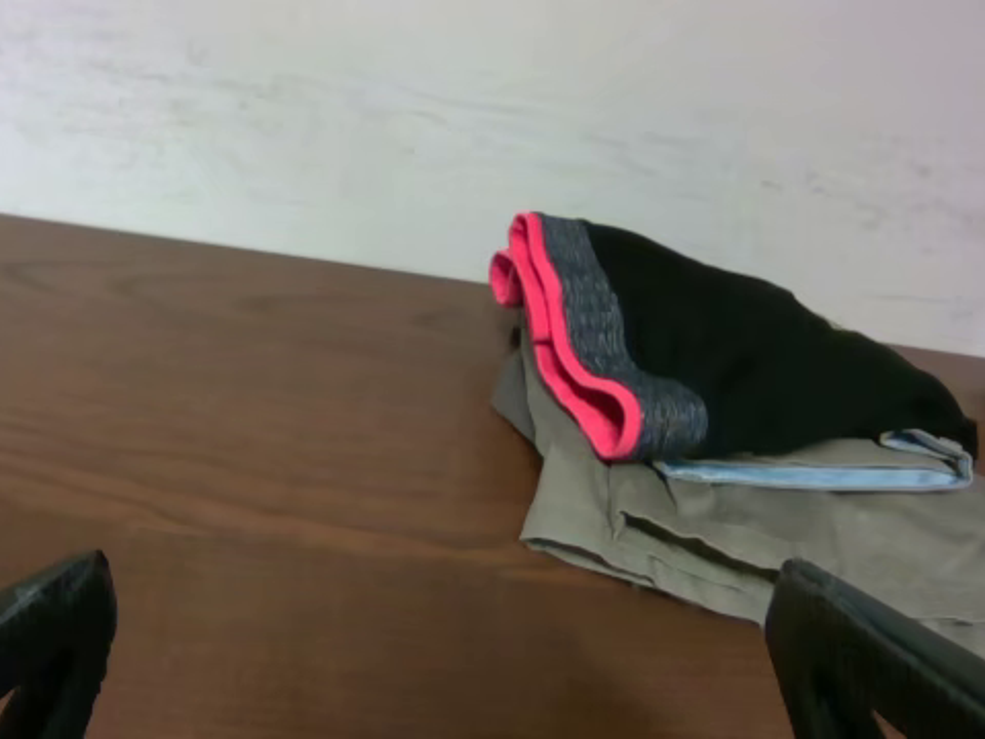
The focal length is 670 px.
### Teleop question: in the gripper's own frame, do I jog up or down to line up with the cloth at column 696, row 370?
down

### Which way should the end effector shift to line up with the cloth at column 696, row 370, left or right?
right

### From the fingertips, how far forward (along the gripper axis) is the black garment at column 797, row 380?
26.8 centimetres

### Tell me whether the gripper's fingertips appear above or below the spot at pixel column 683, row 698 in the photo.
above

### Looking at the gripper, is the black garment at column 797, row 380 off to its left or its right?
right

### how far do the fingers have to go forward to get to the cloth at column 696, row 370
26.5 centimetres

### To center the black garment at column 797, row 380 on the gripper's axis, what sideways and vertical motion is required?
right by 20.0 centimetres, down by 9.2 centimetres

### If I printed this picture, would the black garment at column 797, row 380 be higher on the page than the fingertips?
yes

